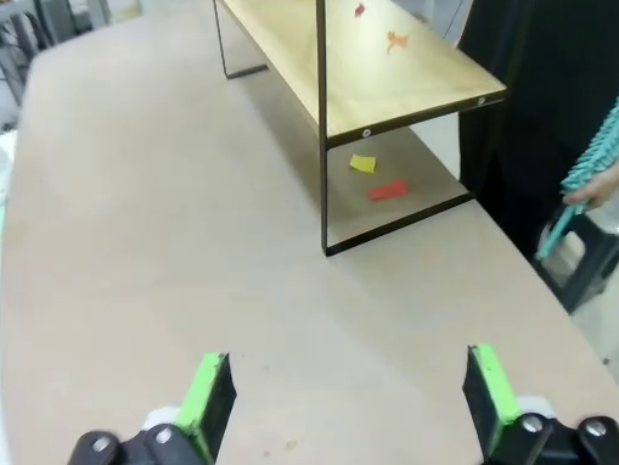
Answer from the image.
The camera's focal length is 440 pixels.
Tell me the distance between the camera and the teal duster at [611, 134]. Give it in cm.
55.6
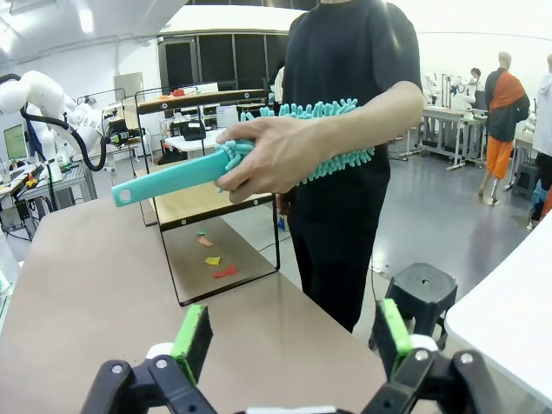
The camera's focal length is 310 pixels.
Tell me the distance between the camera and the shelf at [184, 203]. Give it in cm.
53.6
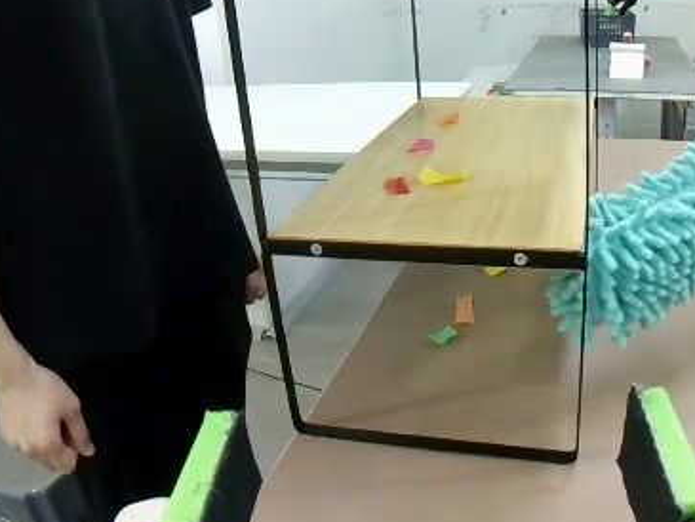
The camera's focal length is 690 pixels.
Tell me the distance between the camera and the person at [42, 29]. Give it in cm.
53.5
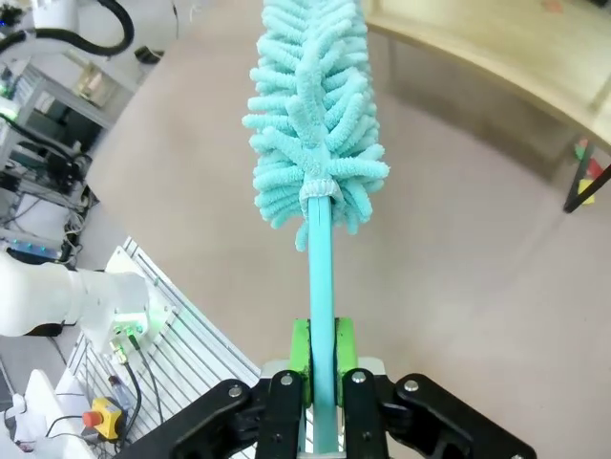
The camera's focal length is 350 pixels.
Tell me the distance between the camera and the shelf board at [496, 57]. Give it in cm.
25.5
